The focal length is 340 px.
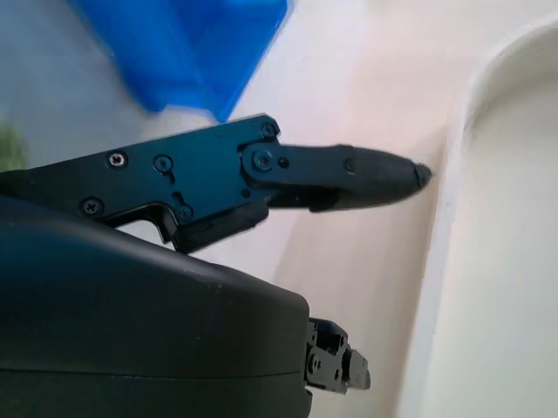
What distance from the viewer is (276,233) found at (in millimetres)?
517

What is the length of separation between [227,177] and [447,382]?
23.39 inches

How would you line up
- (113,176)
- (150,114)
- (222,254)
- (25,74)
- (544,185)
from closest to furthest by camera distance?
(113,176) → (25,74) → (150,114) → (222,254) → (544,185)

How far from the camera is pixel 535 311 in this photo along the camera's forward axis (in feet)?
1.770

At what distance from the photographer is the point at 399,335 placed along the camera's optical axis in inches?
23.46

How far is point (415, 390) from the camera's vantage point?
452 mm

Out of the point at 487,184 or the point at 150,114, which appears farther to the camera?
the point at 487,184

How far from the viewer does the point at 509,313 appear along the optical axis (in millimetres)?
551

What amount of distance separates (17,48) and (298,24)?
1.180ft

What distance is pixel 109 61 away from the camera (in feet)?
0.748

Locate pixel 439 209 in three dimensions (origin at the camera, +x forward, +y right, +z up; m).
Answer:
(0.570, 0.256, 0.001)

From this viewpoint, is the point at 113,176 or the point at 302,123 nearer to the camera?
the point at 113,176

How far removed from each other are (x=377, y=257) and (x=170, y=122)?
1.620ft

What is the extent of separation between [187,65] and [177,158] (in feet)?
0.465

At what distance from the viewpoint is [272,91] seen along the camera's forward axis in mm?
430

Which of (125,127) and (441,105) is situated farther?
(441,105)

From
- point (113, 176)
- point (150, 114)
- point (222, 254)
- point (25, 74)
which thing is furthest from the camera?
point (222, 254)

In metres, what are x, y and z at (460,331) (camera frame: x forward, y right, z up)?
(0.562, 0.288, -0.201)

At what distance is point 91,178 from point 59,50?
17.9 centimetres

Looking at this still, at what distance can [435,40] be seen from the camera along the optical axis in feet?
2.376

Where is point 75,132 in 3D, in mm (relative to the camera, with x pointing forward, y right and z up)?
(218, -135, 50)

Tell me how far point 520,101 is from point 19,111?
2.753 ft

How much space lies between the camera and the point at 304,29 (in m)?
0.476
